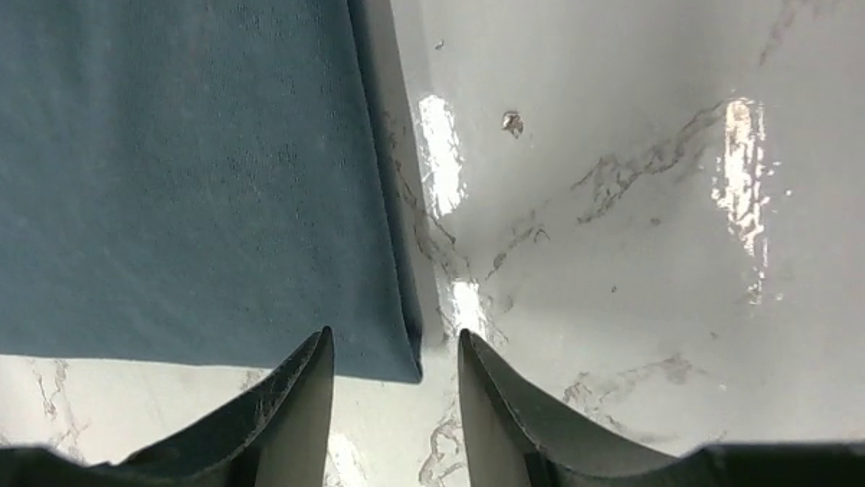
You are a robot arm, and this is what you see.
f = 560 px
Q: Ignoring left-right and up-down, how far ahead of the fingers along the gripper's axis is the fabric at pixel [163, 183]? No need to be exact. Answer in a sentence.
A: The fingertips would come level with the fabric at pixel [163, 183] after a forward move of 6 cm.
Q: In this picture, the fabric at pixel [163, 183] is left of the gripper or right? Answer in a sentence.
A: Compared with the jaws, the fabric at pixel [163, 183] is off to the left.
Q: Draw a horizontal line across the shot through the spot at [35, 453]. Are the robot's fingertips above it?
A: Yes.
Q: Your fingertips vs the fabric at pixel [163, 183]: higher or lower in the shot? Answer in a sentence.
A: The fingertips are lower in the shot.
